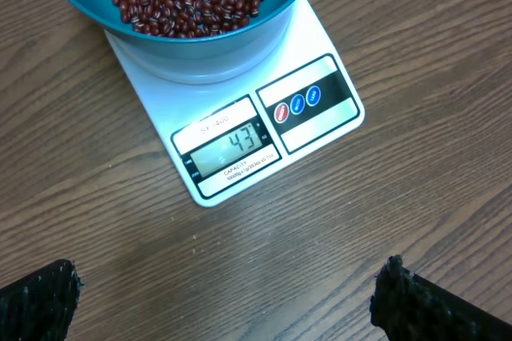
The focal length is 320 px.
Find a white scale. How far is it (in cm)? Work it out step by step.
Position in the image: (246, 108)
Edge pixels: (153, 123), (324, 32)
Apparent span = √((324 - 153)² + (123 - 32)²) = 194 px
True span ≈ 14.9 cm
Distance = focal length × true span / apparent span = 320 × 14.9 / 194 = 24.6 cm
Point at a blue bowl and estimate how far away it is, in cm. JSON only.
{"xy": [160, 46], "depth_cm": 16.5}
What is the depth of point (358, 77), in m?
0.266
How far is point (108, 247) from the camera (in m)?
0.243
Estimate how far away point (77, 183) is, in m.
0.246
